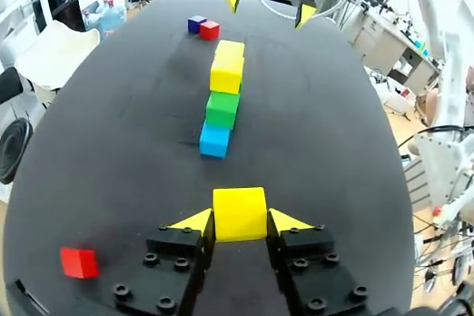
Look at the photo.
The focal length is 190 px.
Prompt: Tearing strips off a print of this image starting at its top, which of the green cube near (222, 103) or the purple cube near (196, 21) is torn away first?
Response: The purple cube.

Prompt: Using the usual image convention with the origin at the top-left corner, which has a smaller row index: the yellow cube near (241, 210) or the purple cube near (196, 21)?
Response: The purple cube.

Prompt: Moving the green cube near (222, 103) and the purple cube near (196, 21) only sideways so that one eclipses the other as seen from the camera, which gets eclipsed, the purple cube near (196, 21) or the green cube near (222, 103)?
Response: The purple cube.

